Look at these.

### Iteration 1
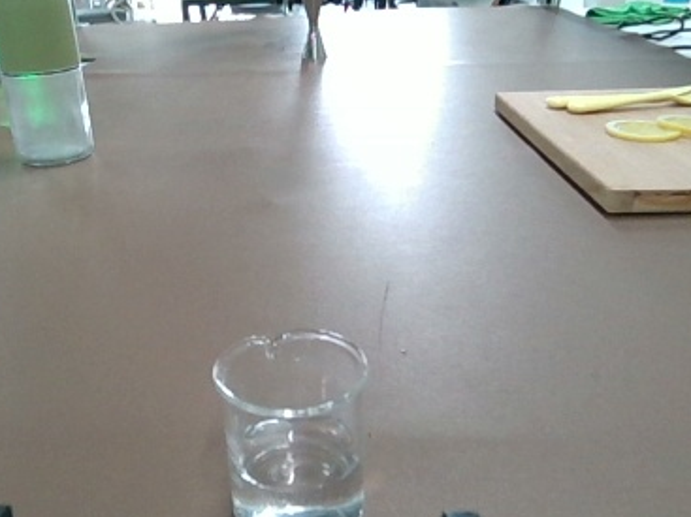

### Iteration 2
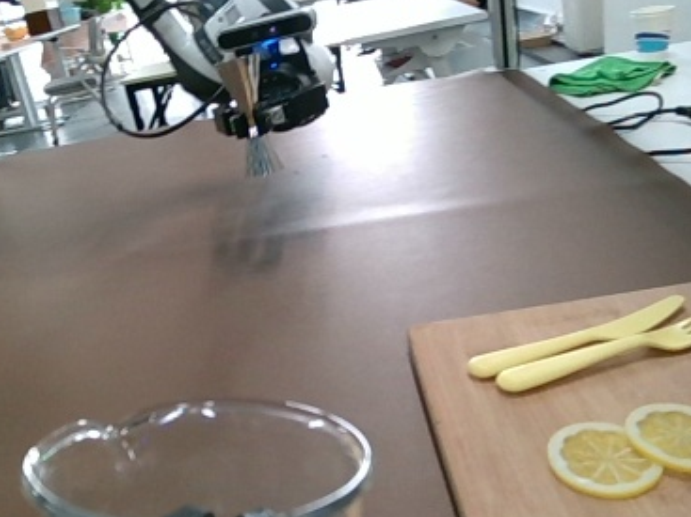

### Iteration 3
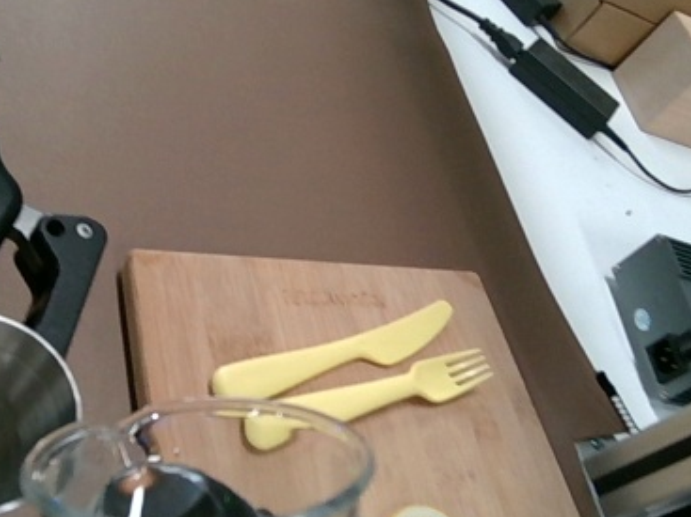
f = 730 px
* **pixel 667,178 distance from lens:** 77.8 cm.
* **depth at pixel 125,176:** 41.8 cm.
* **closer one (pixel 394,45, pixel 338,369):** Pixel 338,369.
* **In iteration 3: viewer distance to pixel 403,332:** 42.5 cm.
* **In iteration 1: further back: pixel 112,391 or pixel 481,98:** Pixel 481,98.
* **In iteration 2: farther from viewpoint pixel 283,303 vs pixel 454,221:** Pixel 454,221.
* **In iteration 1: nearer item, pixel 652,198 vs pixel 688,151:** Pixel 652,198.
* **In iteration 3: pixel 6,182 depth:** 20.9 cm.
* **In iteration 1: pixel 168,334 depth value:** 36.5 cm.
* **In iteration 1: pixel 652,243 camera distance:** 46.3 cm.
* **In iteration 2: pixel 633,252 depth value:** 67.6 cm.
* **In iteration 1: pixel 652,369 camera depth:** 33.4 cm.
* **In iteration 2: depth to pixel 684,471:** 39.1 cm.
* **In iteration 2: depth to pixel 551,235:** 73.8 cm.
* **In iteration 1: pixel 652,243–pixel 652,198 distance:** 5.3 cm.
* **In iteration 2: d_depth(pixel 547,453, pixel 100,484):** 29.0 cm.
